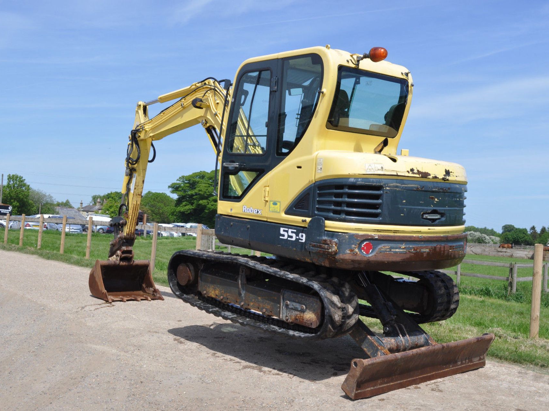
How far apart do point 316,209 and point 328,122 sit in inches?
39.4

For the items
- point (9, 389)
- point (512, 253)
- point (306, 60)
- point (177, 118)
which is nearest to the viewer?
point (9, 389)

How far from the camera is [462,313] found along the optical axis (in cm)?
1168

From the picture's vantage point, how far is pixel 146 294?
1068cm

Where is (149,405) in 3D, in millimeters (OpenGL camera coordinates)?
(-1114, -1785, -5036)

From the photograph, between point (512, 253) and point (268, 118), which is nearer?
point (268, 118)

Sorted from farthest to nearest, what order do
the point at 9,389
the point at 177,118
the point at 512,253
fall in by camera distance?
the point at 512,253 > the point at 177,118 > the point at 9,389

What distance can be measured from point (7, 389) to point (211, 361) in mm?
2243

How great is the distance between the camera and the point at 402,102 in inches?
275

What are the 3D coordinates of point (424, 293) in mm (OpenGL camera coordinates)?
(1978, -1163, -7466)

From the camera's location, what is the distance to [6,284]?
11971 millimetres

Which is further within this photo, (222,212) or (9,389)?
(222,212)

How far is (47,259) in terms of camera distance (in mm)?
18156

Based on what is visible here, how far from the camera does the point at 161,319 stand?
902cm

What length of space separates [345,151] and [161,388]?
3126 mm

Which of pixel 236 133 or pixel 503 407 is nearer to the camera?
pixel 503 407

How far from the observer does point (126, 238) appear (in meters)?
10.3

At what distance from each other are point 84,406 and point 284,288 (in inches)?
97.1

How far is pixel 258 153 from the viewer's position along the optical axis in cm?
694

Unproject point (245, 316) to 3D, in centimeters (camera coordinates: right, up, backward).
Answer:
(-35, -137, -696)

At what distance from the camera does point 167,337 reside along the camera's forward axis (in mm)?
7865

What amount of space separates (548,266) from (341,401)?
12.6 meters

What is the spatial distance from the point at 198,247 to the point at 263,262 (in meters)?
6.95
